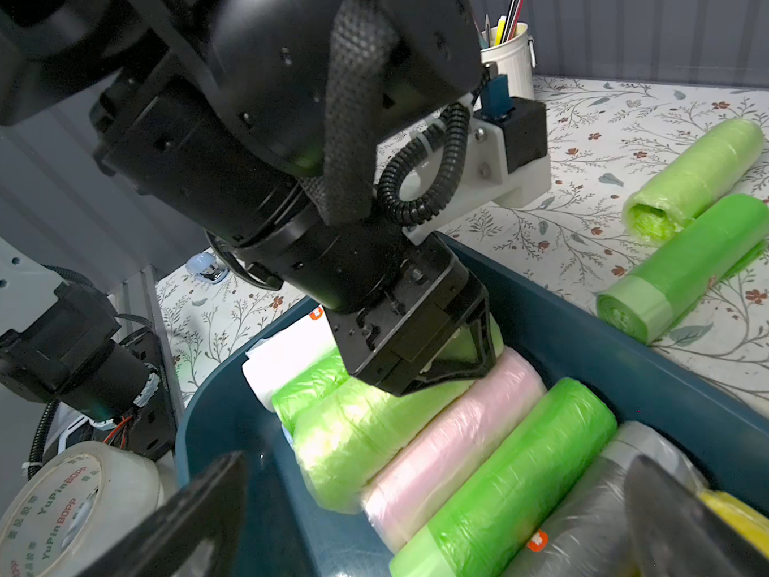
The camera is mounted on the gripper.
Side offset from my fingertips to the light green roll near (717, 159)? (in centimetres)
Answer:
Right 24 cm
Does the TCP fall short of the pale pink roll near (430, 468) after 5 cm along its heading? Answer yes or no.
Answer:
Yes
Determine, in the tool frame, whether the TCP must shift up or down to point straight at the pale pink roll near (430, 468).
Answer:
Down
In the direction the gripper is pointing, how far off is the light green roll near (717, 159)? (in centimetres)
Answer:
27 cm
